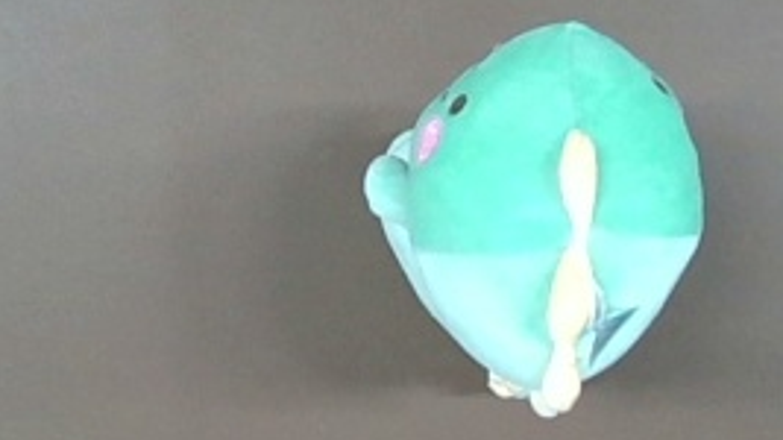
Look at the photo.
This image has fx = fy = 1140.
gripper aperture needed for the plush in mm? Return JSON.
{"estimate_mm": 111}
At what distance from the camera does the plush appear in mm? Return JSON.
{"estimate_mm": 364}
